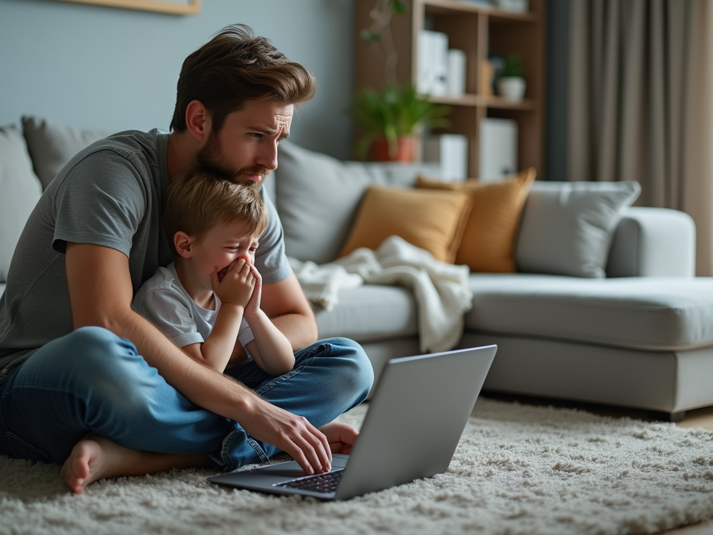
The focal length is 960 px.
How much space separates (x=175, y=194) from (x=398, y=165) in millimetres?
2131

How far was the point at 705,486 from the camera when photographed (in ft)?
5.87

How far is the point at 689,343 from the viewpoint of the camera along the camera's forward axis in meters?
2.56

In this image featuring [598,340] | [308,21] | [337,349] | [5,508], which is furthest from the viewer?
[308,21]

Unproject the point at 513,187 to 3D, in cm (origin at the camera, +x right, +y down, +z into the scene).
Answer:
(57, -29, 349)

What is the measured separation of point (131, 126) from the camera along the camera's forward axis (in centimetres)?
349

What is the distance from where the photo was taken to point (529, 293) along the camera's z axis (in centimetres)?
284

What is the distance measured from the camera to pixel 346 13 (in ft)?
13.7

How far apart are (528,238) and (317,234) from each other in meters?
0.76

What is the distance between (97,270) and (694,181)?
3.17 meters

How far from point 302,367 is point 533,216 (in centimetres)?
175

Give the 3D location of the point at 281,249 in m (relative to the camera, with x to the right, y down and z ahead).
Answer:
(-0.16, -0.04, 2.06)

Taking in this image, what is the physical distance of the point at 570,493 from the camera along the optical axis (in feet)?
5.58

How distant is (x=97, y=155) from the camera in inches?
69.3

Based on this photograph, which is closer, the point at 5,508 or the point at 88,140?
the point at 5,508

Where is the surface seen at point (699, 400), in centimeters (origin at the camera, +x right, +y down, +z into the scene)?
(94, 37, 263)

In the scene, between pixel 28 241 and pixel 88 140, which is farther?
pixel 88 140

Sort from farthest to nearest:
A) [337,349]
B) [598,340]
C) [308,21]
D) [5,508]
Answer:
[308,21] → [598,340] → [337,349] → [5,508]

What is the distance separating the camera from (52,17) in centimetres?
324

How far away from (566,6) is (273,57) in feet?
10.5

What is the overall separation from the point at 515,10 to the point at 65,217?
338cm

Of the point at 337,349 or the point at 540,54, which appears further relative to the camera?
the point at 540,54

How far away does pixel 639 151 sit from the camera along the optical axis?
437 centimetres
